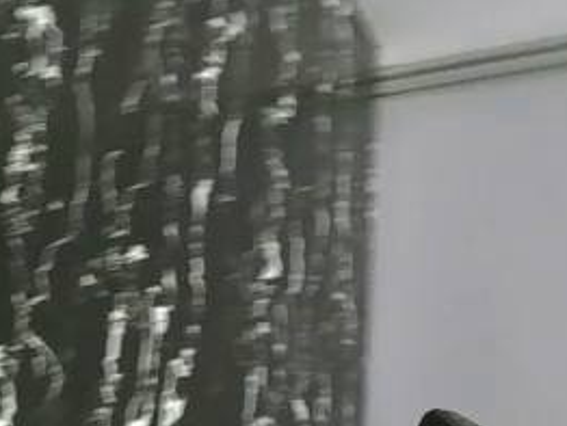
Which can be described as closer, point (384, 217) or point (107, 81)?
point (107, 81)

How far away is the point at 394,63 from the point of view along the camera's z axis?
1101 mm

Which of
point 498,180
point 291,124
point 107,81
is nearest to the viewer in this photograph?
point 107,81

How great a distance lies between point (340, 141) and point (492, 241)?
0.726 ft

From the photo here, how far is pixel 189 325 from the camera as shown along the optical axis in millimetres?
578

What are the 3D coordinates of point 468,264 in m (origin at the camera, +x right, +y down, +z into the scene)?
(0.208, 0.061, 0.987)

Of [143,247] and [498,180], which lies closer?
[143,247]

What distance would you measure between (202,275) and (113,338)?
0.401ft

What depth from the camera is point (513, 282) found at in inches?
37.83

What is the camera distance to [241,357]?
0.647 metres

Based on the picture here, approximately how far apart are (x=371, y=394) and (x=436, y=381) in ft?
0.254

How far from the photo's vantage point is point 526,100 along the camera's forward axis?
1035 mm

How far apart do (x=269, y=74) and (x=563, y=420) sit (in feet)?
1.547

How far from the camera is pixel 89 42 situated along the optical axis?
506mm

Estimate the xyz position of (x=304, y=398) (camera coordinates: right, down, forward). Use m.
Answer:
(0.018, 0.168, 0.753)

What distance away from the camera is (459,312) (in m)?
0.971

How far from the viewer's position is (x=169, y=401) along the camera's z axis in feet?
1.793

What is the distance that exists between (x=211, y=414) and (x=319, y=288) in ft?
0.798

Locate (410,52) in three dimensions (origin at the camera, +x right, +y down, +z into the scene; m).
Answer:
(0.151, -0.193, 1.087)

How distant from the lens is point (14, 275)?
0.421m

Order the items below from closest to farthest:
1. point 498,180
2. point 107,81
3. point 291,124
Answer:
point 107,81 < point 291,124 < point 498,180

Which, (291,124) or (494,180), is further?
(494,180)

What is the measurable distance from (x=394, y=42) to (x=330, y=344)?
41.8 centimetres
